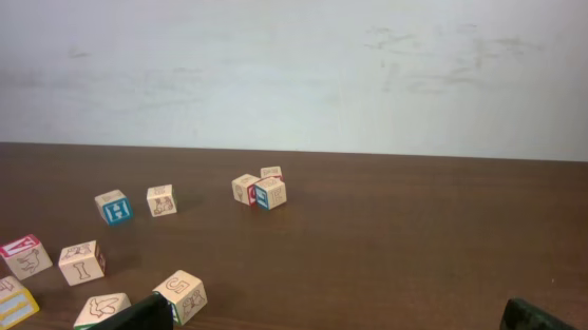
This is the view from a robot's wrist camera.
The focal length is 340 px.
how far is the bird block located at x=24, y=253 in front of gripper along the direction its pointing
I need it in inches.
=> 8.4 in
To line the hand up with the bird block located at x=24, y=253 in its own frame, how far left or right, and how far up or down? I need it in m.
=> Left 0.318 m / down 0.133 m
